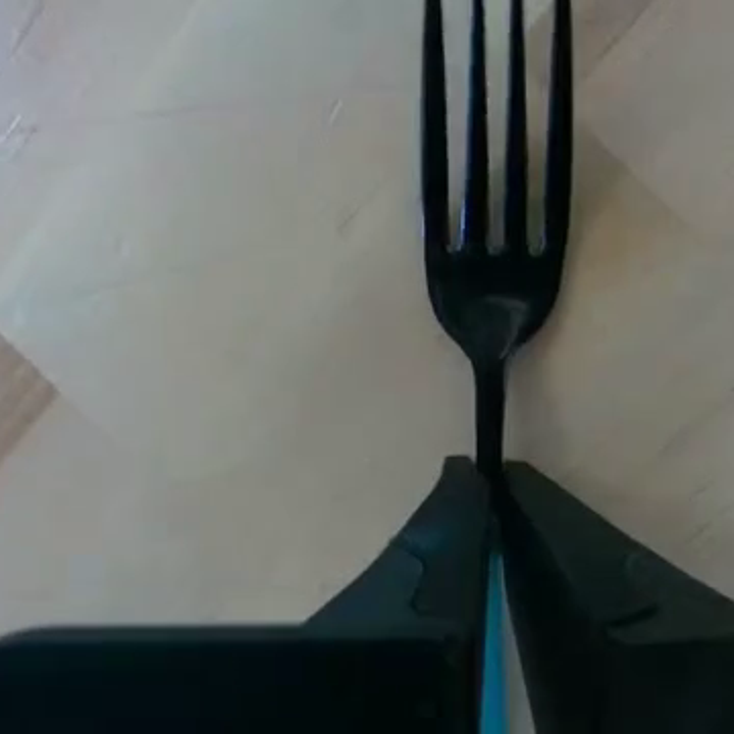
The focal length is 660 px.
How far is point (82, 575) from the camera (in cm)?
12.0
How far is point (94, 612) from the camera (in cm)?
12.1
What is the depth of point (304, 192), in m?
0.10
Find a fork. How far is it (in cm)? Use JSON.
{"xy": [494, 278], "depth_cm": 9.5}
